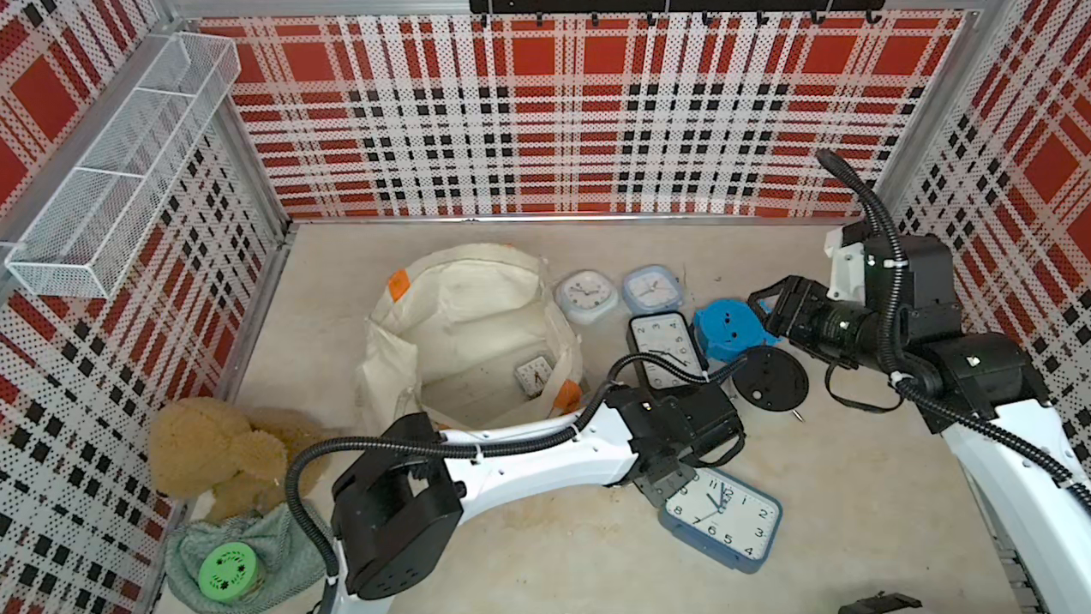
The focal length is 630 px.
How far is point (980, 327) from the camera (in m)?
0.977
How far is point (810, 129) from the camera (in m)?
1.127
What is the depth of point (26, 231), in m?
0.634
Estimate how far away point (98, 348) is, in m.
0.785
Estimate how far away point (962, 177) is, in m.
1.013
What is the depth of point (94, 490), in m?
0.776
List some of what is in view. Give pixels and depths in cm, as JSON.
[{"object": "white wire mesh shelf", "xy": [83, 243], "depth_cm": 69.4}]
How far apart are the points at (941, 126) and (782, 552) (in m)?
0.746
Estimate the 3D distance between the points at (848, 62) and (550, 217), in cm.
59.4
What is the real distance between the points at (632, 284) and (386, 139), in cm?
51.3
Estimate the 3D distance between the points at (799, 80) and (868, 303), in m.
0.616
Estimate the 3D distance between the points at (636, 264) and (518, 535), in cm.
52.5
